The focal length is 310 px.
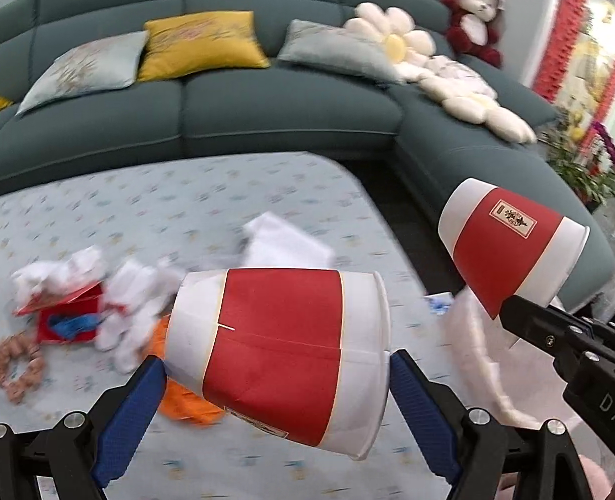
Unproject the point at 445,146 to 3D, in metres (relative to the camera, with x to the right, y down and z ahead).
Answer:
(0.410, -0.306, 0.807)

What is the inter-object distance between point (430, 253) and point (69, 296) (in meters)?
1.06

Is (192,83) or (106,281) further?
(192,83)

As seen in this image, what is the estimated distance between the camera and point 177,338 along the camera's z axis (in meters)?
0.10

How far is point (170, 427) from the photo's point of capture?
0.20m

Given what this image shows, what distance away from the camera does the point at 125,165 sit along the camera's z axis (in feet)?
2.38

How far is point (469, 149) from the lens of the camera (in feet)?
2.57

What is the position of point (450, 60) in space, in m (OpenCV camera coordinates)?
(0.814, -1.047, 1.333)

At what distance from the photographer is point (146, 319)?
229 millimetres

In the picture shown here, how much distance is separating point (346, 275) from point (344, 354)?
0.04m

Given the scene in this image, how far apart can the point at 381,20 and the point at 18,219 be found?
1.55 metres

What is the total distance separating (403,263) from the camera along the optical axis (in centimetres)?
37.4

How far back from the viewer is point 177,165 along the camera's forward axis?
1.426ft

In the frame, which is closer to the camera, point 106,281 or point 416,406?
point 416,406

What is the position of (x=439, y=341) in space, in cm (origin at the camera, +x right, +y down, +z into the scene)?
(14.7, 9.7, 30.6)

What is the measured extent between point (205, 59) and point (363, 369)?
3.344 feet

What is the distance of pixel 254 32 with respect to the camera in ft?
3.37

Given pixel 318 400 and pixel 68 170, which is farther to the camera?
pixel 68 170

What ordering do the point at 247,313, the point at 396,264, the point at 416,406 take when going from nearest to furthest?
the point at 416,406 < the point at 247,313 < the point at 396,264

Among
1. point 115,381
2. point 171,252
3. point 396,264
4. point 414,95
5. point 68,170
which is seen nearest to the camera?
point 115,381

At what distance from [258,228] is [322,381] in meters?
0.26

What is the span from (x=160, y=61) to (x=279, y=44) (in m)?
0.52

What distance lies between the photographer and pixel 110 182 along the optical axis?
38.9cm
